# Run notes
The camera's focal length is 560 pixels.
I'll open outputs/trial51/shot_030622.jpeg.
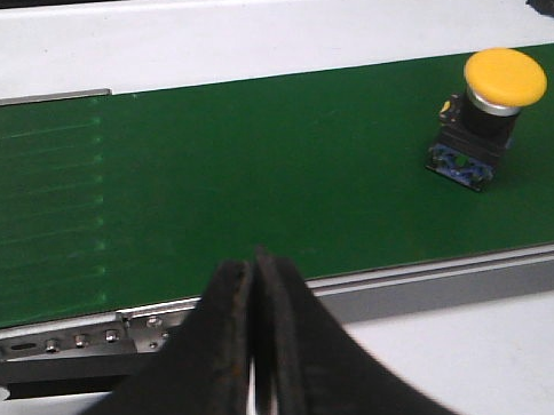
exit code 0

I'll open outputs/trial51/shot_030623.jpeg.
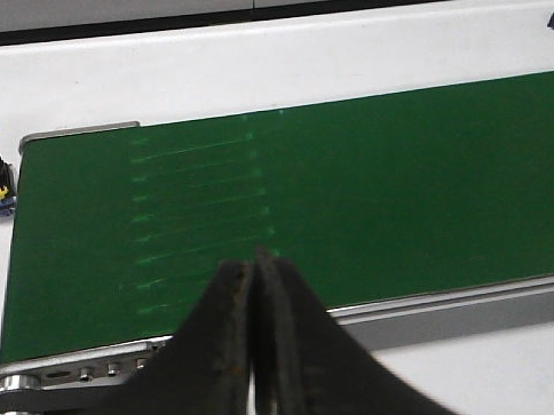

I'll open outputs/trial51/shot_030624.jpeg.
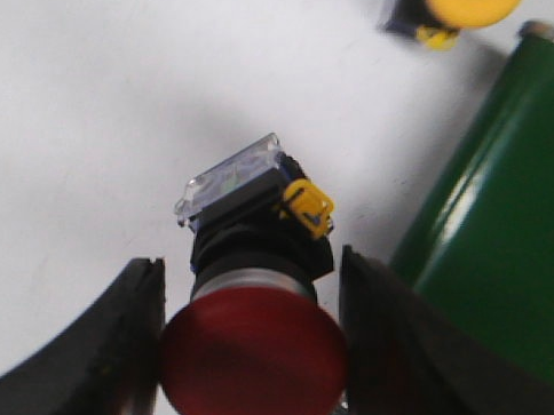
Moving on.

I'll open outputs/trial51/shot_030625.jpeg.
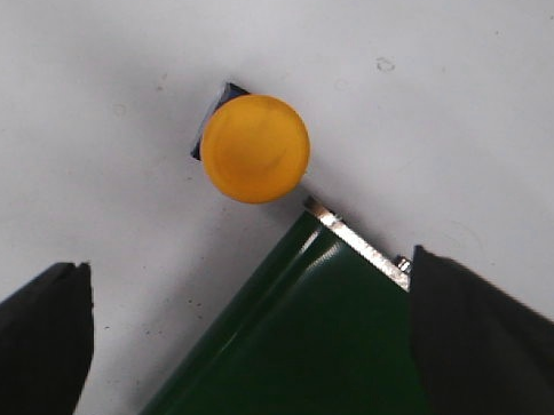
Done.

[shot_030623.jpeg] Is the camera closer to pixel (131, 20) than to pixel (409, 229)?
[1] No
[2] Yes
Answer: [1]
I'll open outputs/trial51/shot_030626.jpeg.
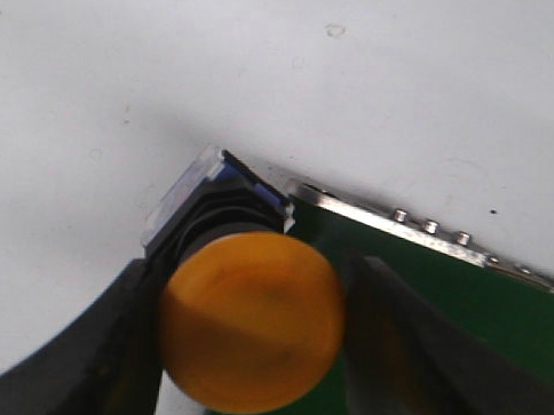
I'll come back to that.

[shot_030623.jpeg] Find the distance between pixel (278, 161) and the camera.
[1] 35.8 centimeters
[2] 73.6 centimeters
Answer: [1]
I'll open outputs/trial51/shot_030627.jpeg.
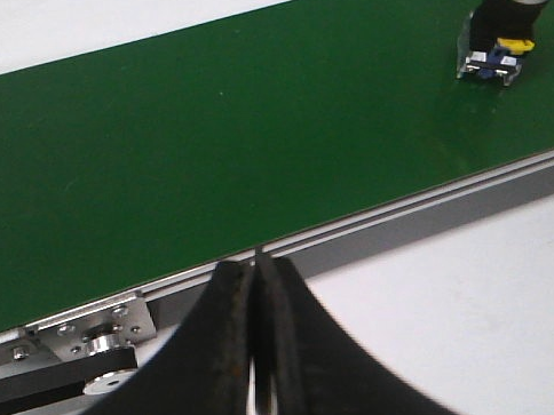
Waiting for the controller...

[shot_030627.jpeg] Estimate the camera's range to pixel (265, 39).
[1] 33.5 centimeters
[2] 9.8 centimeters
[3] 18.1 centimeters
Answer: [1]
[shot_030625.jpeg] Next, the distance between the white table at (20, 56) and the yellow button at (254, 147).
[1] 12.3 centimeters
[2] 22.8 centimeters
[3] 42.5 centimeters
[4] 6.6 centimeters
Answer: [1]
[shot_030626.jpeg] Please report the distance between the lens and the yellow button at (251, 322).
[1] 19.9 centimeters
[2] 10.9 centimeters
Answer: [2]
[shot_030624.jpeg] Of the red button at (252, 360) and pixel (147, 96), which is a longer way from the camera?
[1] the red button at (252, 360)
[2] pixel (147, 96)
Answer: [2]
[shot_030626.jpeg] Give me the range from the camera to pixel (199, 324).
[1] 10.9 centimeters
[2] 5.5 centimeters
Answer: [1]
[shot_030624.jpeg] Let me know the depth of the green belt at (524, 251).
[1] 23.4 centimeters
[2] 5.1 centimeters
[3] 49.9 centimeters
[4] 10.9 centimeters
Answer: [1]
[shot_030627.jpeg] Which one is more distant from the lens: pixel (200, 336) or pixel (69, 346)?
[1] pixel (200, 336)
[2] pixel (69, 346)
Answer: [2]
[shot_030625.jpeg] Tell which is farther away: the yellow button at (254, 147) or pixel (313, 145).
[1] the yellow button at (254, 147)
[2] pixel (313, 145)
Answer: [2]
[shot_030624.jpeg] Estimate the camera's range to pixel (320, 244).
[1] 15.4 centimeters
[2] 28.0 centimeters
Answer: [1]
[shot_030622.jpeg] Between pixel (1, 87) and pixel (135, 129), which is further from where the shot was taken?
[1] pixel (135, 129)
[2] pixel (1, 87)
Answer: [2]
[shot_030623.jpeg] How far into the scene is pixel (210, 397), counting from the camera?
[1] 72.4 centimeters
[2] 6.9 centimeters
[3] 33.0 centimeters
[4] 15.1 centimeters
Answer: [2]
